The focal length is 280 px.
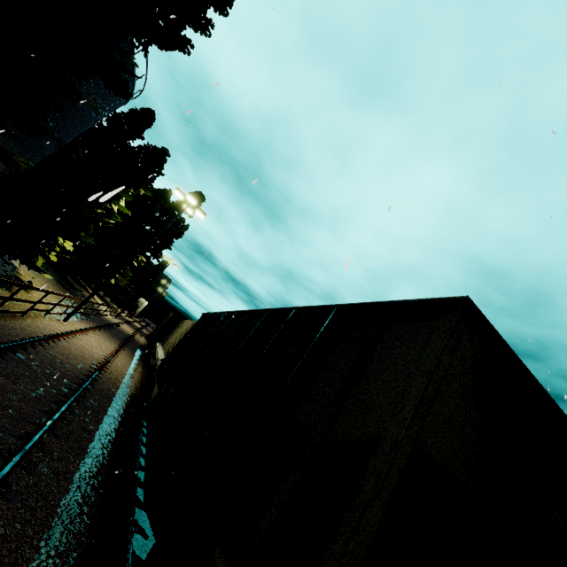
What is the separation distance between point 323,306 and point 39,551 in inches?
185

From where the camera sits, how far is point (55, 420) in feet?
19.6

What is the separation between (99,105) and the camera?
59.0 feet

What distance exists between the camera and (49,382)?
7543mm

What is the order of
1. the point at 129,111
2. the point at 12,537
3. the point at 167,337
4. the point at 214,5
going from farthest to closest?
the point at 129,111 → the point at 167,337 → the point at 214,5 → the point at 12,537

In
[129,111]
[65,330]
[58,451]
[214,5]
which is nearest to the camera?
[58,451]

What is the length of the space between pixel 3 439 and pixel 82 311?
20.4m

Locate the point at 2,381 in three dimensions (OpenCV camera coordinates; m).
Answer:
(-6.02, 2.09, 6.06)

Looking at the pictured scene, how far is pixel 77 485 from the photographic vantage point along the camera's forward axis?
16.3 feet

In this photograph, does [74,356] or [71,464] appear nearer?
[71,464]

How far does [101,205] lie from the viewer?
49.4 feet

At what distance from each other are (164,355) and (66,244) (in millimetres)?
7951

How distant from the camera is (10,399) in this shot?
570 centimetres

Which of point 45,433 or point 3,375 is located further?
point 3,375

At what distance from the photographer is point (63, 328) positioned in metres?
13.7

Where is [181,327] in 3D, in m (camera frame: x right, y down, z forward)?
(-7.02, 3.01, 19.44)

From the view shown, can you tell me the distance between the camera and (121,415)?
357 inches

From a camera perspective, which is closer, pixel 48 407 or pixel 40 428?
pixel 40 428

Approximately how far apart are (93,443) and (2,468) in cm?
289

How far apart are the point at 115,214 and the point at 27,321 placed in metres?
6.27

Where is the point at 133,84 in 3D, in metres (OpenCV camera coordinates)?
(-10.03, -13.29, 18.94)

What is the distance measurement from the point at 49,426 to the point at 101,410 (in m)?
3.44

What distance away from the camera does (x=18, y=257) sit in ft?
39.0
